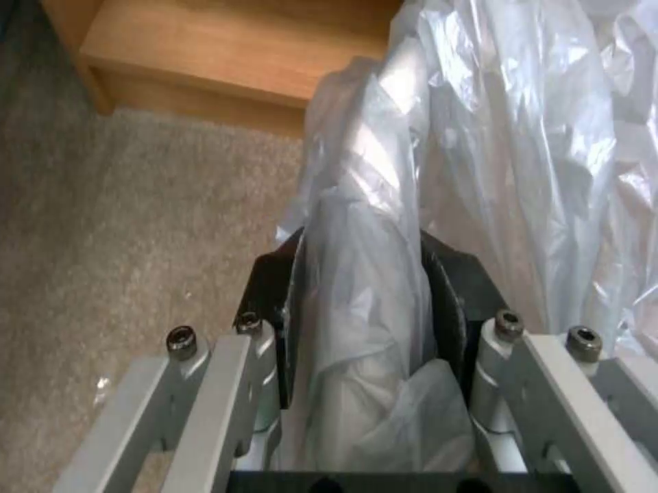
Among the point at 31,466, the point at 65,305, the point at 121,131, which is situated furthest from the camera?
the point at 121,131

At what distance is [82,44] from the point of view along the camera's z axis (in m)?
0.33

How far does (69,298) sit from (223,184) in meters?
0.17

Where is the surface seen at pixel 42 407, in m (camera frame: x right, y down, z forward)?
(-0.256, 0.109, 0.293)

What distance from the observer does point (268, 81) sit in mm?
342

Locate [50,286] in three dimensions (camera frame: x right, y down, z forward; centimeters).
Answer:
(-27.5, 3.1, 32.4)

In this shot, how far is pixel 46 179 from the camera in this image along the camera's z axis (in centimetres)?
35.2

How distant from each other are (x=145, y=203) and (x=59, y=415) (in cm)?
16.7

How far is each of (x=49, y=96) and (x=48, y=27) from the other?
0.255 feet

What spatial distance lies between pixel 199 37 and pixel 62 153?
0.598 feet

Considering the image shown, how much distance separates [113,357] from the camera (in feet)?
1.02

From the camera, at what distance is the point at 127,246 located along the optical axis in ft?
1.13

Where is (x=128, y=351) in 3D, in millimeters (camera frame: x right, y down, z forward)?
(-190, 76, 313)

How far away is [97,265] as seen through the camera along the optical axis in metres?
0.34

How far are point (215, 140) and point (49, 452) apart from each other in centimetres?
27.2

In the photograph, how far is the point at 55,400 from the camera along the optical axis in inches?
11.64

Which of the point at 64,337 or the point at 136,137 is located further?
the point at 136,137

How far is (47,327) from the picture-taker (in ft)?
1.03

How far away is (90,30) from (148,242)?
17.1 centimetres

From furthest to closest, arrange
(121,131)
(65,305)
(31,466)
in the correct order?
(121,131) → (65,305) → (31,466)

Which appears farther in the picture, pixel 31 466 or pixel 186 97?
pixel 186 97

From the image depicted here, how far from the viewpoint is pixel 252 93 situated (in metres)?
0.34
